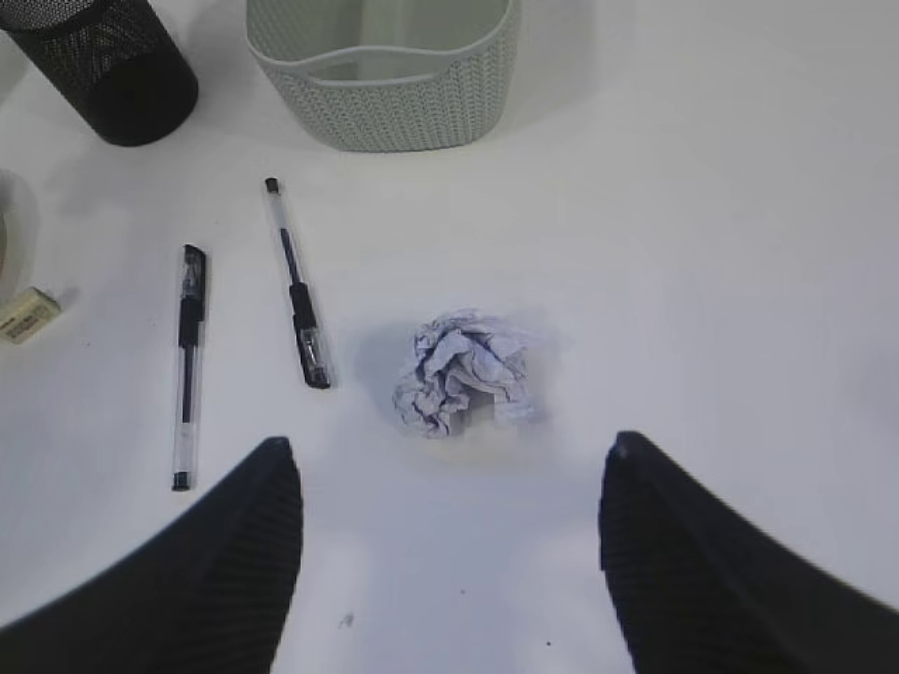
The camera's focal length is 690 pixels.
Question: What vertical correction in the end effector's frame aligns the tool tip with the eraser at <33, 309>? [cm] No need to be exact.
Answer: down: 10 cm

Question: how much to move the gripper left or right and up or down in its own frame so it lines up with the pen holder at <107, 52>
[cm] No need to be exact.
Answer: left: 19 cm; up: 4 cm

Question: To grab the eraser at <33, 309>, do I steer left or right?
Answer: left

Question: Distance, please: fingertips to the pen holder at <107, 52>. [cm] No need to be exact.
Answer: about 40 cm

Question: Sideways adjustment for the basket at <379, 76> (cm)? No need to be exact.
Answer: left: 3 cm

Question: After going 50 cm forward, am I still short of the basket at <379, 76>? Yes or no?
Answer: no

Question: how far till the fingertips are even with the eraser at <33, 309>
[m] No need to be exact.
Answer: about 0.28 m

